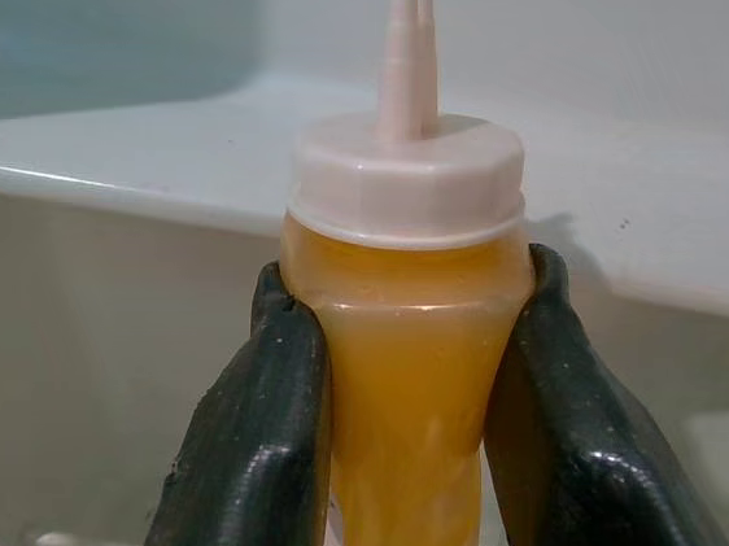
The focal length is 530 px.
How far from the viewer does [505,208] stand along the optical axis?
70mm

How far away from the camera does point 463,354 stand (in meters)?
0.070

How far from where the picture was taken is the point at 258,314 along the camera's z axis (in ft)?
0.241

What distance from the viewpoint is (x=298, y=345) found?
67mm

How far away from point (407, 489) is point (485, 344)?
27 mm

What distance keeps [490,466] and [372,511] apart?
20 millimetres

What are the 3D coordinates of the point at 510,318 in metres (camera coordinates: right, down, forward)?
(0.020, 0.006, 0.072)

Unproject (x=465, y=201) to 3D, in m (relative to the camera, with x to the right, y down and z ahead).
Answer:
(0.013, -0.009, 0.066)

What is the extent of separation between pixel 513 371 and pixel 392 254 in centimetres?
2.3

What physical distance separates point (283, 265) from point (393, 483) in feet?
0.122

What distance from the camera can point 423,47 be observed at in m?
0.065

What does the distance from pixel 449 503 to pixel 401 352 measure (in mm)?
30

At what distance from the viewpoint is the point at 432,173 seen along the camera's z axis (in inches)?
2.54

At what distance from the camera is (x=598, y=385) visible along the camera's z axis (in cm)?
6.3

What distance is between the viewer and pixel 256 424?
0.060 metres

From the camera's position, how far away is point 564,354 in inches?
2.59

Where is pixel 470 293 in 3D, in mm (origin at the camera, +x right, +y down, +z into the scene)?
(14, 3, 69)
